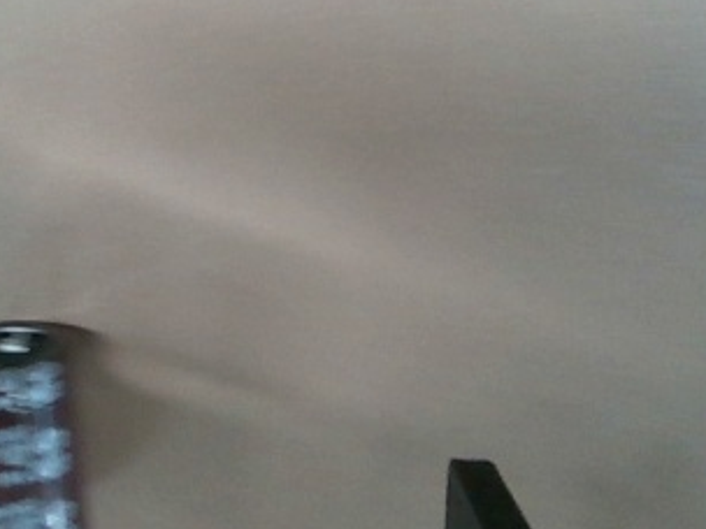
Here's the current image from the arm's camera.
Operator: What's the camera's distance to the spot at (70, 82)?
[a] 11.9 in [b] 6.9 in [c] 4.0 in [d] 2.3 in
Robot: b
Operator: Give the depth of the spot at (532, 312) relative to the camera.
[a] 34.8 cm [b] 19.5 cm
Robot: b
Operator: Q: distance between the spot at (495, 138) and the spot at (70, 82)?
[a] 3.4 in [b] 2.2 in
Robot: a
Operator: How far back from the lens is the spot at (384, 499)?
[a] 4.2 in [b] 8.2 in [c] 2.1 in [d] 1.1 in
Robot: b
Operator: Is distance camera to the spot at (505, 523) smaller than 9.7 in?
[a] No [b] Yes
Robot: b
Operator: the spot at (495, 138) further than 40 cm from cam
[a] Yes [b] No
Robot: b
